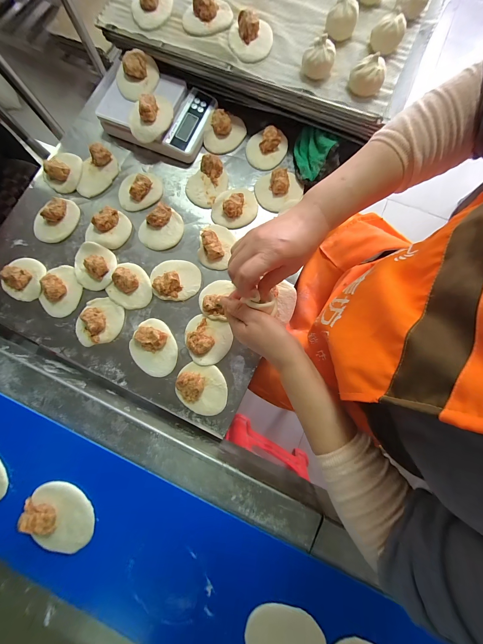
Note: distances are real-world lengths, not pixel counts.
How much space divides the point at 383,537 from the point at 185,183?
2.066 feet

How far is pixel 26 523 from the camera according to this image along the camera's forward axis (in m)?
0.31

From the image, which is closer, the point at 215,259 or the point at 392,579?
the point at 392,579

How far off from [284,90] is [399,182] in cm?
32.7

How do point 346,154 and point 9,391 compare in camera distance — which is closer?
point 9,391

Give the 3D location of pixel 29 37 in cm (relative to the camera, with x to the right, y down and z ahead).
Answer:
(-134.0, -180.2, 149.9)

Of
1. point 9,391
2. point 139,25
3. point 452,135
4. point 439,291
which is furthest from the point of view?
point 139,25

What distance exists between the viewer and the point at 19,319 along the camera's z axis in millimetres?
452

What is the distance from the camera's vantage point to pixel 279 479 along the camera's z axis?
0.39 metres

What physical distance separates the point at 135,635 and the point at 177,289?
50.7 centimetres

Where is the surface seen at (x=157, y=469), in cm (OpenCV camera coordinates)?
(-12.7, 22.3, 35.9)

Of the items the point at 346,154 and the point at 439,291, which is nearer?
the point at 439,291

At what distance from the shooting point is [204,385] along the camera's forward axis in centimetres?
41.5

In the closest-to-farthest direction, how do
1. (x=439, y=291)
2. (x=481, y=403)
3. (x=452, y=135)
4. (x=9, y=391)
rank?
(x=481, y=403) → (x=439, y=291) → (x=452, y=135) → (x=9, y=391)

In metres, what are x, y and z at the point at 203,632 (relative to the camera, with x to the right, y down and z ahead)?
(-0.050, 0.416, 0.317)

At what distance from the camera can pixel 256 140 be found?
511 millimetres

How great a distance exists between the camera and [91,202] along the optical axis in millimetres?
499

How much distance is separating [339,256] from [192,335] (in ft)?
1.13

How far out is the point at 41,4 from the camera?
1394 millimetres

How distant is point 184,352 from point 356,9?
0.69 metres

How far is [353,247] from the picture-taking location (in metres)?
0.49

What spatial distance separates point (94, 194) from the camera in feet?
1.64

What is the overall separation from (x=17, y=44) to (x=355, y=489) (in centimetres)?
268.2
